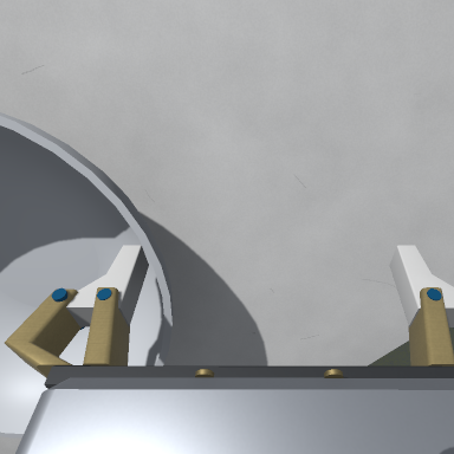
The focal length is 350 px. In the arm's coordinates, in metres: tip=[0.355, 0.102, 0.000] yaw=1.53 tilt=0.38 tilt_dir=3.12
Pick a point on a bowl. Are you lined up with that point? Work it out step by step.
Bowl: at (37, 253)
Spot straight below the gripper: (269, 227)
Offset right in the picture: about -0.113 m
Offset up in the picture: about -0.012 m
Picture right, in the arm's axes = (cos(yaw), sin(yaw)) = (cos(1.53), sin(1.53)) = (0.041, 0.999)
Picture up, in the arm's axes = (-sin(yaw), cos(yaw)) = (-0.999, 0.041)
Move = offset right * picture right + offset up * picture up = -0.113 * (0.041, 0.999) + (-0.012) * (-0.999, 0.041) = (0.007, -0.113) m
Goal = tip + move = (0.355, 0.102) + (0.007, -0.113) = (0.362, -0.011) m
Length of the move = sqrt(0.007^2 + (-0.113)^2) = 0.113 m
Lined up (within 0.02 m)? 0.113 >= 0.02, so no
